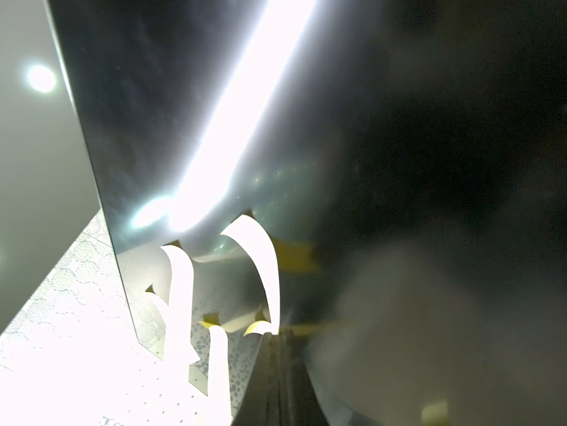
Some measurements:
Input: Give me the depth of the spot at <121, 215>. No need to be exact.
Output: It's 15 centimeters away.
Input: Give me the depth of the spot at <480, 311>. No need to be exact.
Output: It's 8 centimeters away.
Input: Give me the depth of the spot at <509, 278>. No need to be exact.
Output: It's 7 centimeters away.
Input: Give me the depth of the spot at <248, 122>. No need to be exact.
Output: It's 7 centimeters away.
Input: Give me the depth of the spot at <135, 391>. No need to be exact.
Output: It's 67 centimeters away.
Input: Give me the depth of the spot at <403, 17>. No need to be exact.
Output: It's 5 centimeters away.
